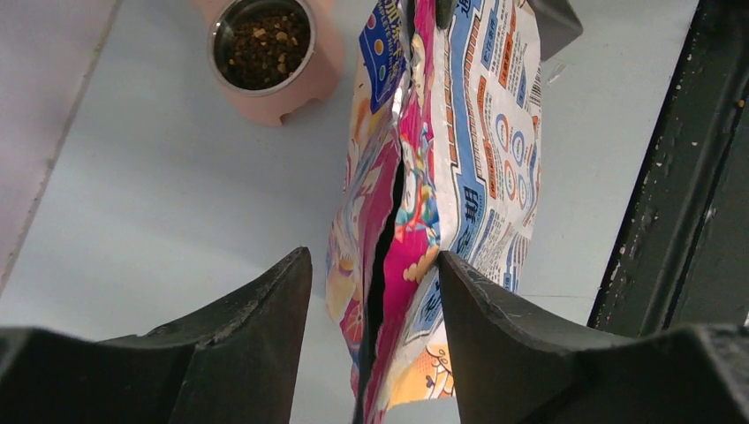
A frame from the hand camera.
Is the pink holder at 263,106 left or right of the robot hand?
left
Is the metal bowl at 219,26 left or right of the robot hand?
left
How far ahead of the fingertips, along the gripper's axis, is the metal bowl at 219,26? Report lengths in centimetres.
36.7
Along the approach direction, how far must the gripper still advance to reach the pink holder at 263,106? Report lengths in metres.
0.293
